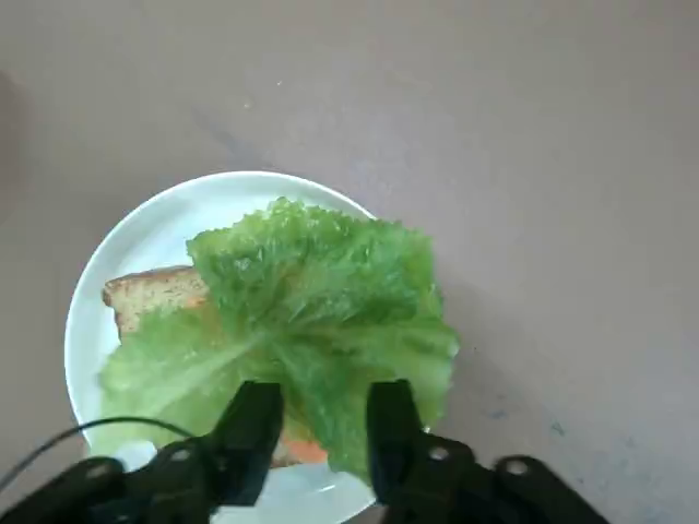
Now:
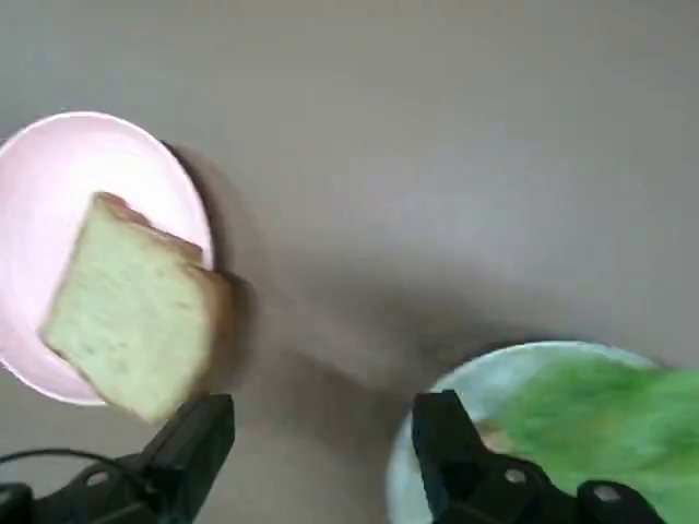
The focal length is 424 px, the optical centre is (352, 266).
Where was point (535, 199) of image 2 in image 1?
[322, 26]
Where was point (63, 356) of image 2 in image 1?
out of view
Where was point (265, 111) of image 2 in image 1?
out of view
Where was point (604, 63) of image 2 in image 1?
out of view
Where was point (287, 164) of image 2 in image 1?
out of view
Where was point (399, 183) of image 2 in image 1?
out of view
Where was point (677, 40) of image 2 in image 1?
out of view
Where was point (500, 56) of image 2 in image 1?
out of view
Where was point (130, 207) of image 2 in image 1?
out of view
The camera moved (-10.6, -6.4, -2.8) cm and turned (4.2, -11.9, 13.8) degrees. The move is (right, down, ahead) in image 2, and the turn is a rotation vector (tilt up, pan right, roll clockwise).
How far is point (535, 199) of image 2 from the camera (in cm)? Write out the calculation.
In image 1: (322, 26)
Lens distortion: small
With the camera's turn undone = (322, 26) rotated by (-4.2, 11.9, -13.8) degrees = (358, 70)
Shift in x = 358 - 535 = -177 px
Pixels from centre = 358 - 352 = 6 px
Depth = (focal length * move right - pixels from centre * move ahead) / shift = (424 * (-10.6) - 6 * (-2.8)) / (-177) = (-4494.4 - (-16.8)) / (-177) = -4477.6 / (-177) = 25.3 cm
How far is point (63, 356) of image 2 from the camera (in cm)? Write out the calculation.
In image 1: out of view, so can't triangulate
Depth: about 28.5 cm
